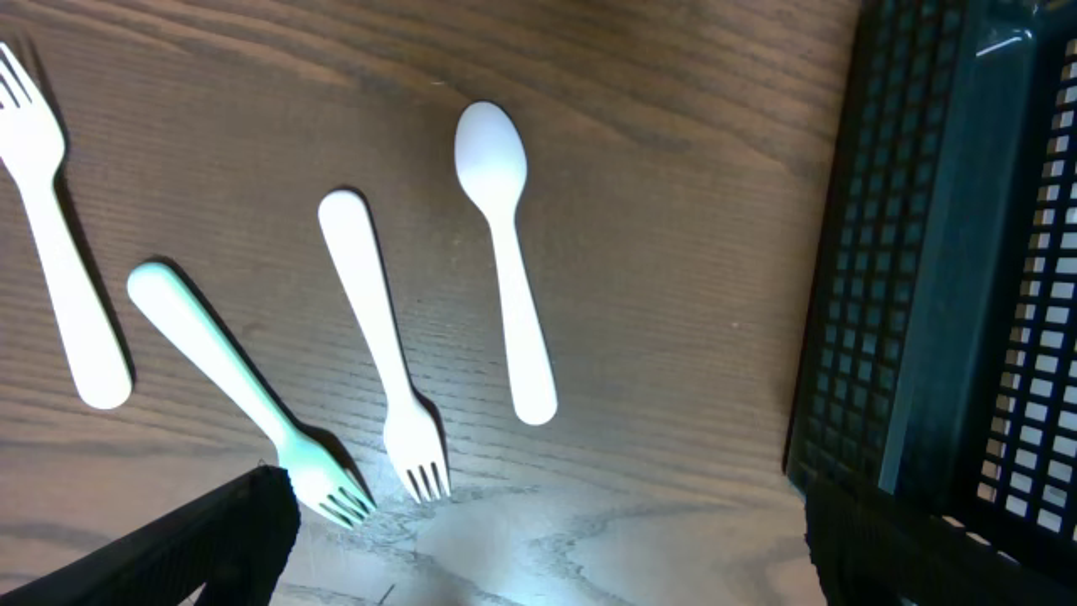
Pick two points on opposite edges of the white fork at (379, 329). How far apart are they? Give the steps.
Actual span ≈ 15.9 cm
Endpoints: (339, 191), (429, 498)
Span in the image = √((429 - 339)² + (498 - 191)²) = 320 px
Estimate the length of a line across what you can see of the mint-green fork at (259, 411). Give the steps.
Actual span ≈ 16.0 cm
Endpoints: (135, 270), (358, 524)
Span in the image = √((358 - 135)² + (524 - 270)²) = 338 px
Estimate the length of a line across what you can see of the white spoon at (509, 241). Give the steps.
Actual span ≈ 16.0 cm
Endpoints: (476, 104), (552, 416)
Span in the image = √((552 - 476)² + (416 - 104)²) = 321 px
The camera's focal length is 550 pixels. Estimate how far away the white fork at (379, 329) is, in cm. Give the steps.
Depth = focal length × actual span / span in the image = 550 × 15.9 / 320 = 27.3 cm
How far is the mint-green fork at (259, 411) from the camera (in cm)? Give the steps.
Depth = focal length × actual span / span in the image = 550 × 16.0 / 338 = 26.0 cm
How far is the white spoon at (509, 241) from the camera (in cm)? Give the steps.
Depth = focal length × actual span / span in the image = 550 × 16.0 / 321 = 27.4 cm
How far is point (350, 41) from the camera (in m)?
0.255
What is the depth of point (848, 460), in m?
0.240
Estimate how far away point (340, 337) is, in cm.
26.8
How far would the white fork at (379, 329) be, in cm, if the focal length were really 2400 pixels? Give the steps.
Depth = focal length × actual span / span in the image = 2400 × 15.9 / 320 = 119.2 cm
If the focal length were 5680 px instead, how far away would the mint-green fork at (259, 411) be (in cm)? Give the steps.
Depth = focal length × actual span / span in the image = 5680 × 16.0 / 338 = 268.9 cm
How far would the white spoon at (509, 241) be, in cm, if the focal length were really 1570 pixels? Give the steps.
Depth = focal length × actual span / span in the image = 1570 × 16.0 / 321 = 78.3 cm
